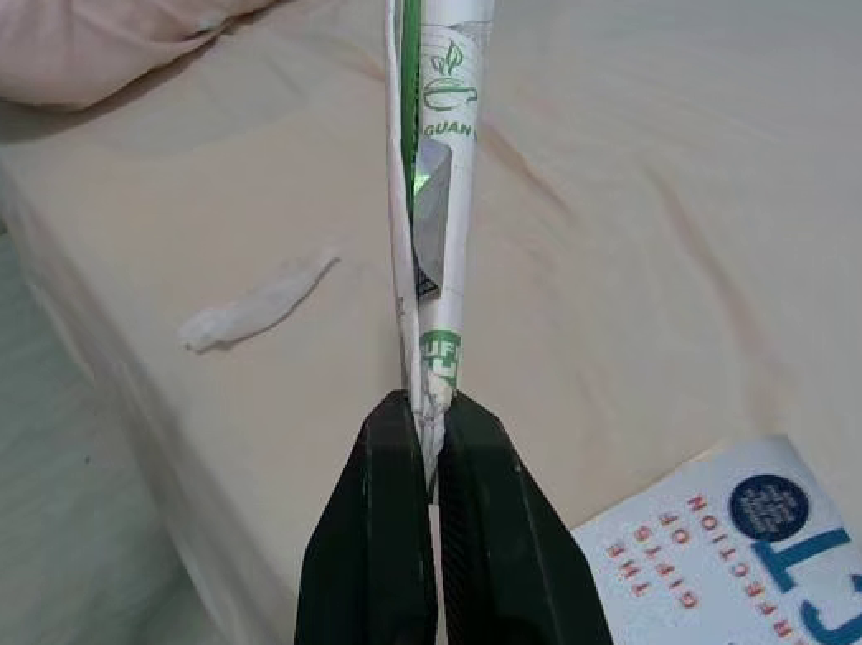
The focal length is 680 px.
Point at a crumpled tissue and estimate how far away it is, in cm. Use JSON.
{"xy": [258, 304], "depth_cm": 48.0}
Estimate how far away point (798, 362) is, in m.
0.42
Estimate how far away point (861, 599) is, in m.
0.31
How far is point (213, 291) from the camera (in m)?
0.49
